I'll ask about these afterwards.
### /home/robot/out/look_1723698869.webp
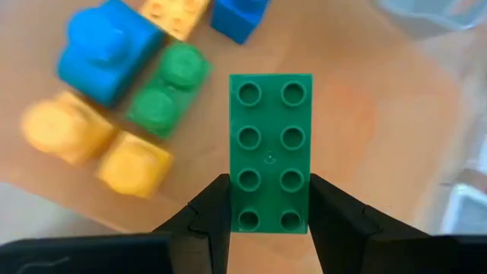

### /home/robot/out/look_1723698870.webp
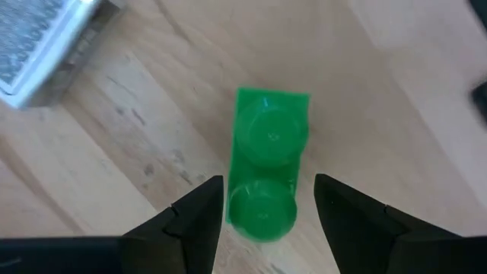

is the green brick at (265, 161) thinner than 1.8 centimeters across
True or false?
False

